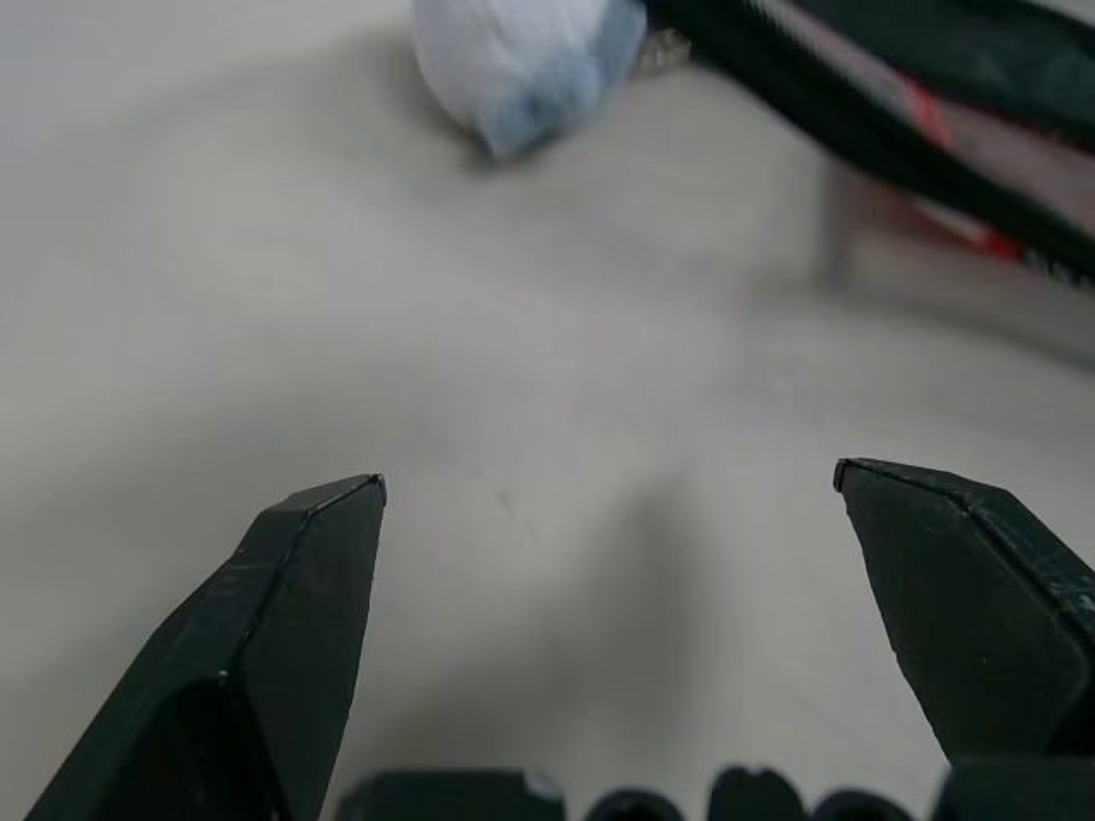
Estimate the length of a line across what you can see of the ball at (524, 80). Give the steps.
Actual span ≈ 5.7 cm
Edge pixels: (423, 80), (625, 80)
Span in the image = 625 - 423 = 202 px
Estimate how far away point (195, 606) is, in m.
0.064
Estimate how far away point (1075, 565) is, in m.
0.065
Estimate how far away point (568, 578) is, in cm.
12.8
